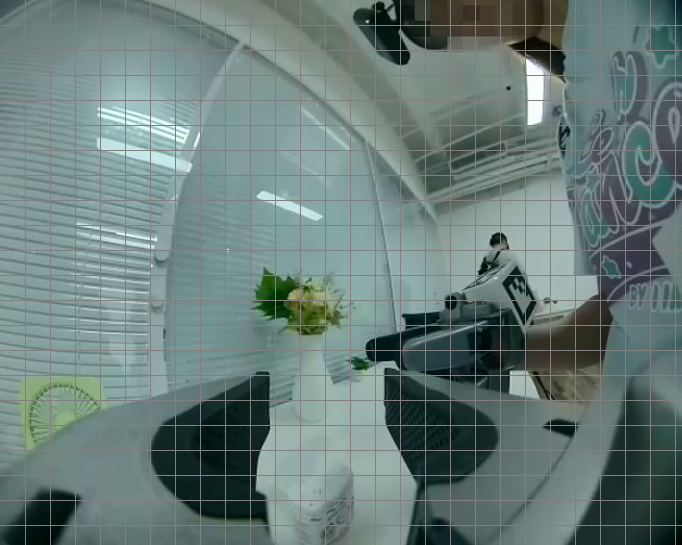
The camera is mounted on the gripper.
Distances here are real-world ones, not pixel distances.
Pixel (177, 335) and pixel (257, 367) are 22cm apart.
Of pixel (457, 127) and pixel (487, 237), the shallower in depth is pixel (457, 127).
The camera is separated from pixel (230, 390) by 6cm.
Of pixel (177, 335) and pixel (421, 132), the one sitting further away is pixel (421, 132).
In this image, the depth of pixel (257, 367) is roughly 46cm.
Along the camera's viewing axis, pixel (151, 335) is 27cm out.
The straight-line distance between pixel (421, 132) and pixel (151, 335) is 333cm.
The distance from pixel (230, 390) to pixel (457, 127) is 354cm.
